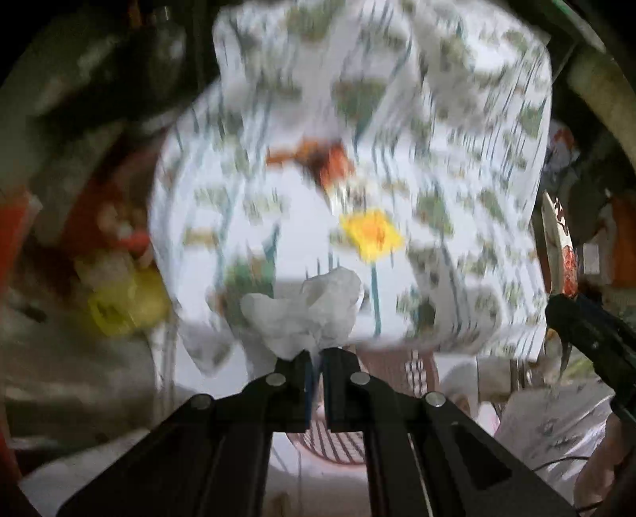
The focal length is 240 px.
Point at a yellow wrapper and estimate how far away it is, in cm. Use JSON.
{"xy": [371, 235], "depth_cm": 26.6}
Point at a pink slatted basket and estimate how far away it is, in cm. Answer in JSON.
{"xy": [341, 442], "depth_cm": 35.1}
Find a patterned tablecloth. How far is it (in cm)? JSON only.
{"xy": [456, 179], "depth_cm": 34.8}
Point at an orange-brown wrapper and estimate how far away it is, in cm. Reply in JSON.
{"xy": [318, 158], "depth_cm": 28.3}
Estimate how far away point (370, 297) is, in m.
0.24
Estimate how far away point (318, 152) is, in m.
0.29
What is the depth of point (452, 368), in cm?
54.4
